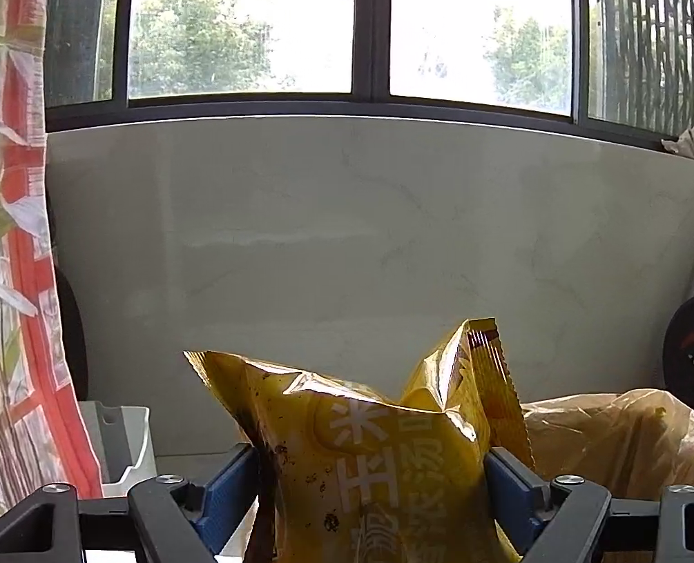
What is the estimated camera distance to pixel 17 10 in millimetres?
485

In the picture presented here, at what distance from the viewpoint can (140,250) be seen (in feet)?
4.30

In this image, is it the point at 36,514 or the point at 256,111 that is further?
the point at 256,111

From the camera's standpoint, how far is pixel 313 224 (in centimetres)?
139.1

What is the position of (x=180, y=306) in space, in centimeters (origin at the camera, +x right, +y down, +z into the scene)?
(-45.7, 6.3, 136.8)

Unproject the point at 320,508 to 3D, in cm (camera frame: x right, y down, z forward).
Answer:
(-0.7, 5.6, 11.8)

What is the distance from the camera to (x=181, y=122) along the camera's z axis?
1.26 meters

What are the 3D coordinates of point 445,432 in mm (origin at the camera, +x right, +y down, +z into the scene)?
(24, 36, 118)

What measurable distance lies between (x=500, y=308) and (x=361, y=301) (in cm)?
44.8

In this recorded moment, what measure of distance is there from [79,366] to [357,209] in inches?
33.69

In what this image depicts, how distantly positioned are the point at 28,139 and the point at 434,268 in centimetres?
115.0

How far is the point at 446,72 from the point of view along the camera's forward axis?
1.51m

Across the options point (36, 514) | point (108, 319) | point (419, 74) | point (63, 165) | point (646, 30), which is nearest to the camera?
point (36, 514)

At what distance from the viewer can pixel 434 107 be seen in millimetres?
1493

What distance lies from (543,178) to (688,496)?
1552 mm

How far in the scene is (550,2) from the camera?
4.932 ft

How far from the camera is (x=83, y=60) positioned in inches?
51.75

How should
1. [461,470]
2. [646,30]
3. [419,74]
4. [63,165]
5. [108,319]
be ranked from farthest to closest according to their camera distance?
[646,30] > [419,74] > [108,319] > [63,165] > [461,470]

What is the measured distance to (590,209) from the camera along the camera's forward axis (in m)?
1.55

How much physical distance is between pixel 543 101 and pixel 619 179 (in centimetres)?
36.6

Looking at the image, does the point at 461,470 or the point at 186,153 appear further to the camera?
the point at 186,153

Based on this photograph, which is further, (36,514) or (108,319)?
(108,319)

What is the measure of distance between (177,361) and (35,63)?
1.00 meters
